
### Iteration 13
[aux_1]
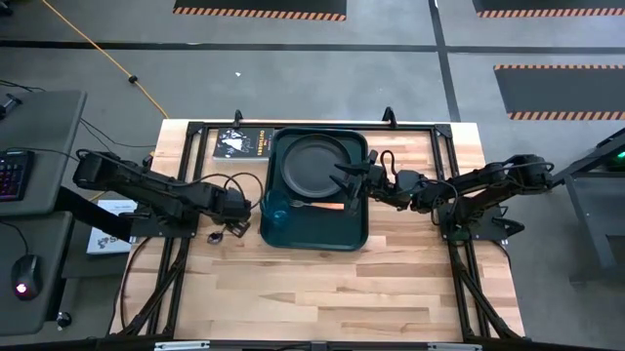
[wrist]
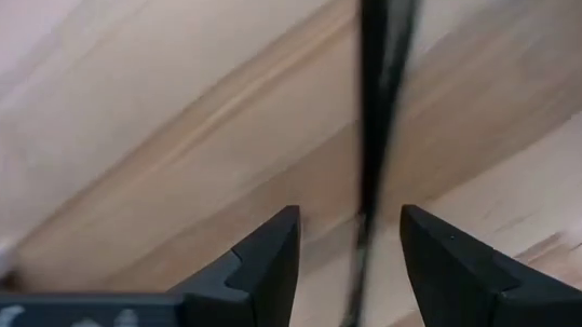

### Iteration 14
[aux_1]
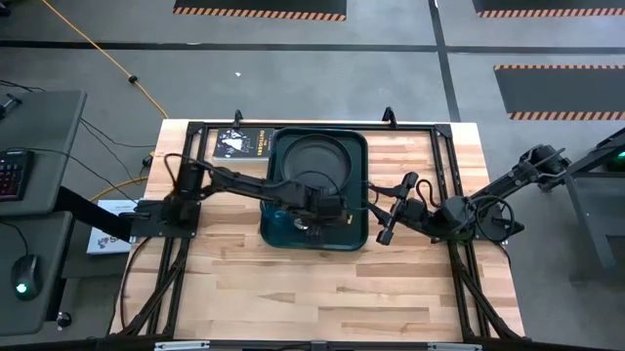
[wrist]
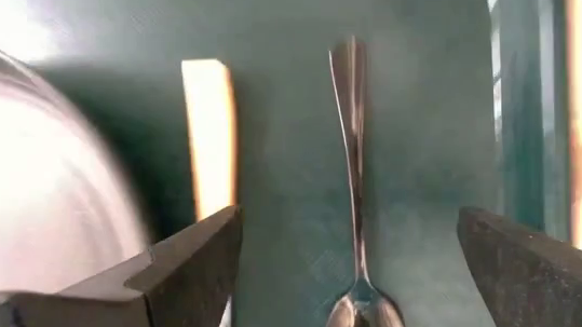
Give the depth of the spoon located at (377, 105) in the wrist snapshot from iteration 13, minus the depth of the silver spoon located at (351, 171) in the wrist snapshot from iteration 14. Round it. -0.05 m
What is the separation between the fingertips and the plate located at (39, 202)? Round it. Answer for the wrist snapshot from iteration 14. Roughly 0.17 m
